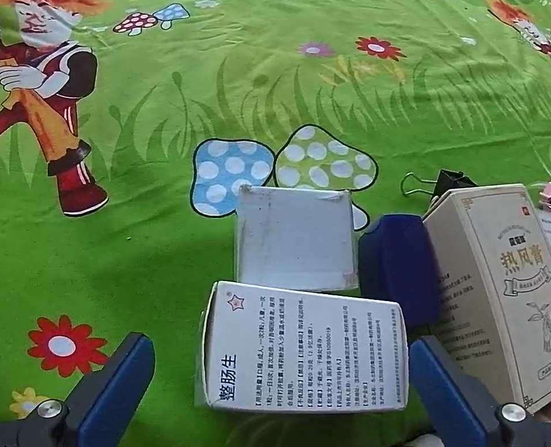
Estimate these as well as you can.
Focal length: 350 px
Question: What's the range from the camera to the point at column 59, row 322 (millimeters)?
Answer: Looks like 127 millimeters.

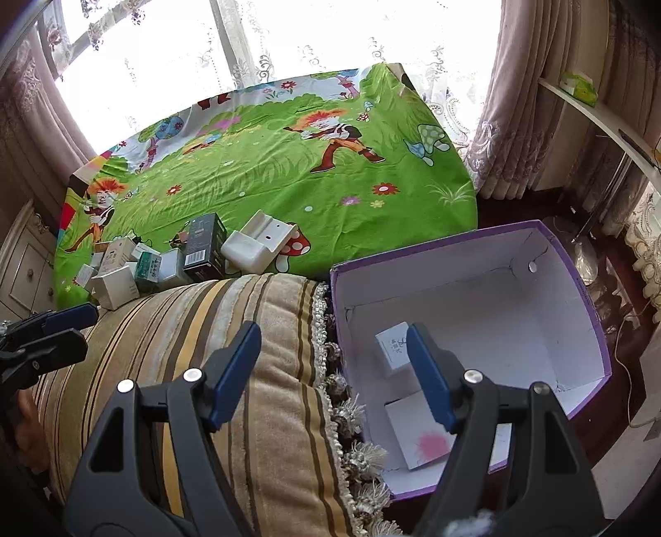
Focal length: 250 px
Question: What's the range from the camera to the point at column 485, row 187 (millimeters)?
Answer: Looks like 947 millimeters.

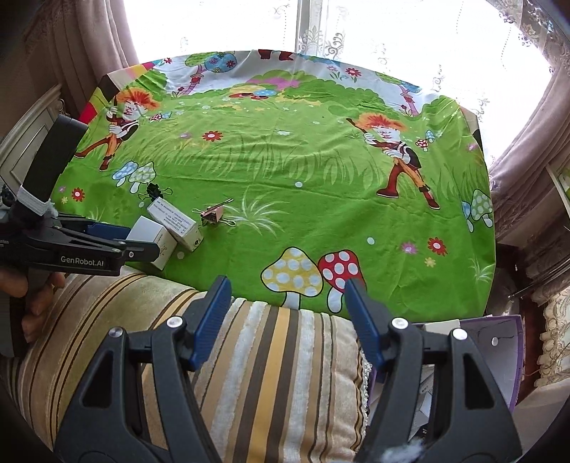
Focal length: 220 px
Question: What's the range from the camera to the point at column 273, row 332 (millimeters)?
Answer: Looks like 151 millimeters.

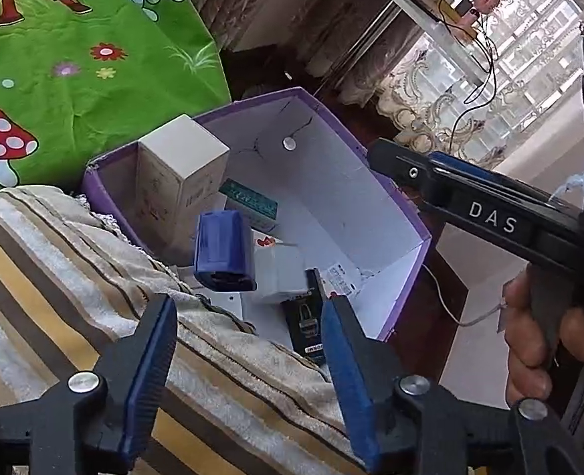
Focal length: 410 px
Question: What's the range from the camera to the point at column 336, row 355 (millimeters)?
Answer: Looks like 108 millimeters.

